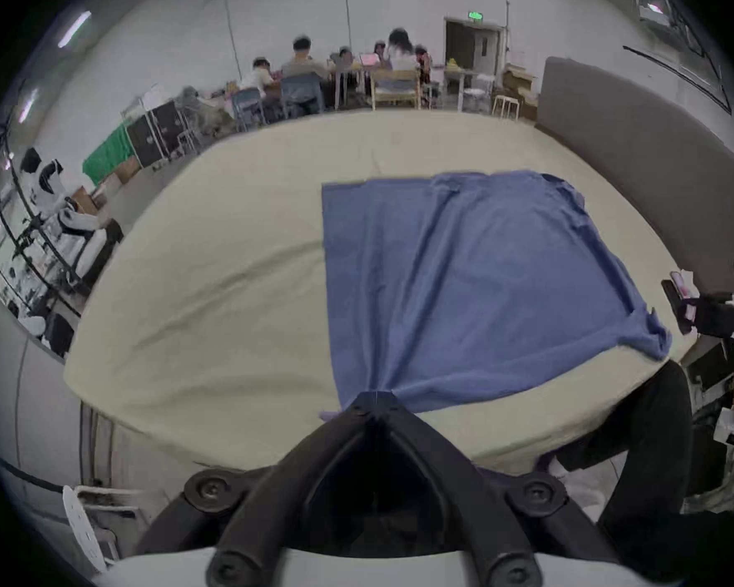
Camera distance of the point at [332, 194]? 50.4 cm
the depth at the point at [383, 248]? 38.6 cm
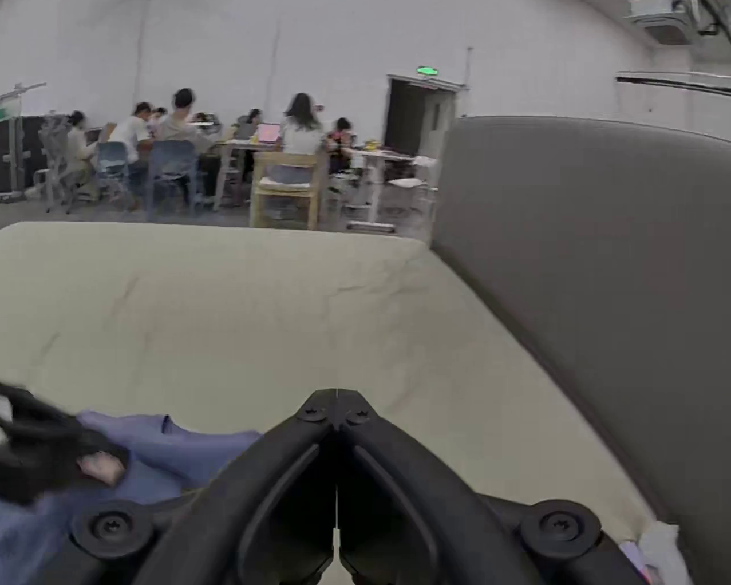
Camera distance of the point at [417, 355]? 64.7 cm
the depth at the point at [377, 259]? 109.9 cm
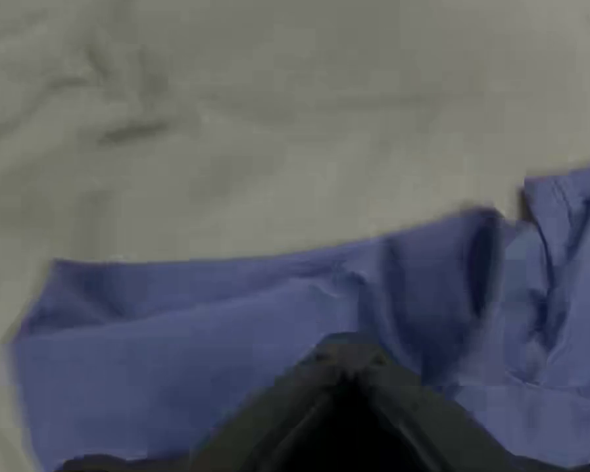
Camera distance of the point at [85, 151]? 17.4 cm
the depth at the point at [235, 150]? 18.6 cm
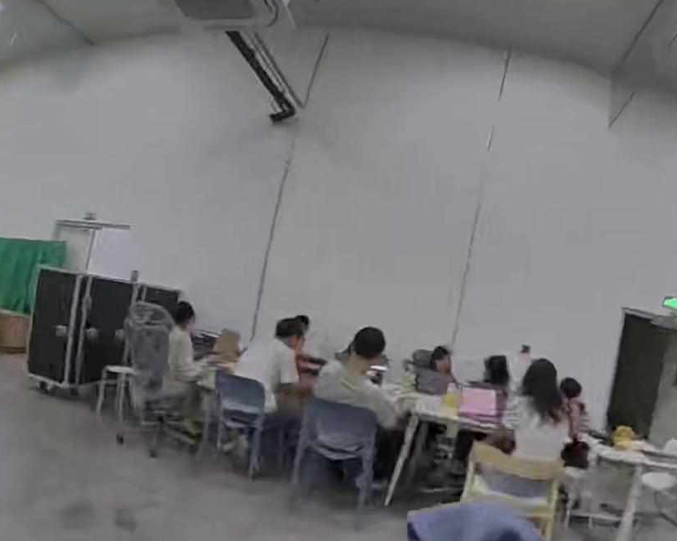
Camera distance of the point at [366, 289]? 600.1 cm
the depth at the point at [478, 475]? 259.0 cm
